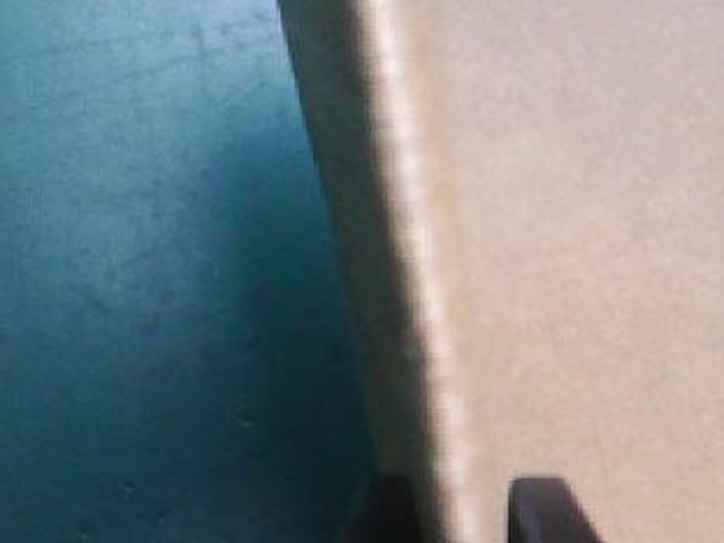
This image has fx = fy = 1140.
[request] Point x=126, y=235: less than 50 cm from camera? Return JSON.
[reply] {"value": true}
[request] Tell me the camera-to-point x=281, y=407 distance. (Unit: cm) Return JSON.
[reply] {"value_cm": 28.0}
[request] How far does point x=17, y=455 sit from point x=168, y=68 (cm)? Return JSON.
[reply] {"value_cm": 9.6}
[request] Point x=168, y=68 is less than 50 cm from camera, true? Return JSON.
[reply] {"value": true}
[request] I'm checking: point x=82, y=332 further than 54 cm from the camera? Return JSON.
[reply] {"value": false}
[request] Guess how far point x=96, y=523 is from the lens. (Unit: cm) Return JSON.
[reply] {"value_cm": 27.1}
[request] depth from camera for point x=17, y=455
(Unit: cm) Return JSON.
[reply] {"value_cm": 26.9}
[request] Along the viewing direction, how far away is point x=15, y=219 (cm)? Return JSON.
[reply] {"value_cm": 27.0}
